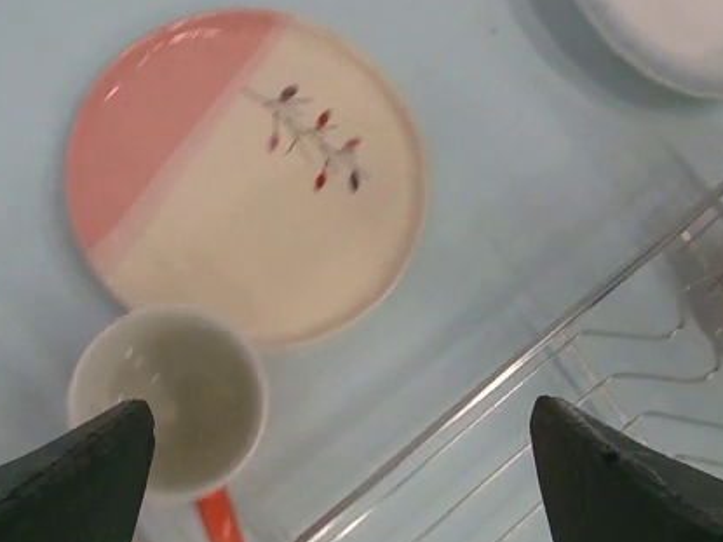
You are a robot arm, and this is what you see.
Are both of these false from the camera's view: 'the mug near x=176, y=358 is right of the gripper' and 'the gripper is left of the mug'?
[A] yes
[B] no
[A] yes
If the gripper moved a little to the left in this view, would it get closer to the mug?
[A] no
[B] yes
[B] yes
